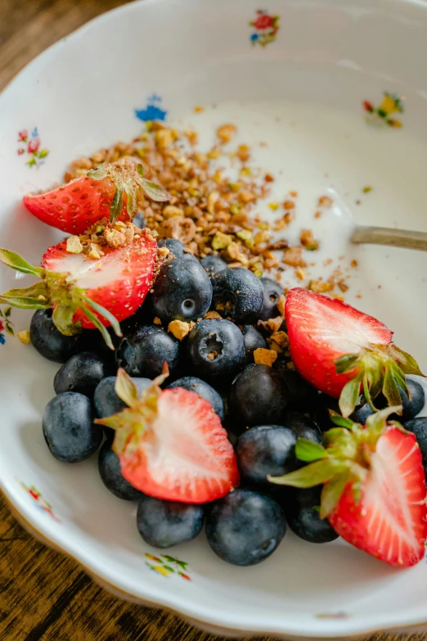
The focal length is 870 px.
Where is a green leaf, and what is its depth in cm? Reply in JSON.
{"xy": [311, 474], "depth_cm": 17.9}
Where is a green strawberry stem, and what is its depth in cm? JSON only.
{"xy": [339, 458], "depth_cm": 17.9}
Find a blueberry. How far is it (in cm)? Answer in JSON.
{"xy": [244, 527], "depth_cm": 18.3}
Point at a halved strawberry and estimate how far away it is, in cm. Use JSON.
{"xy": [96, 197], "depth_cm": 21.2}
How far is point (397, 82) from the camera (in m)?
0.259
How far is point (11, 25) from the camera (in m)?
0.272
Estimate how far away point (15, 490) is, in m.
0.191
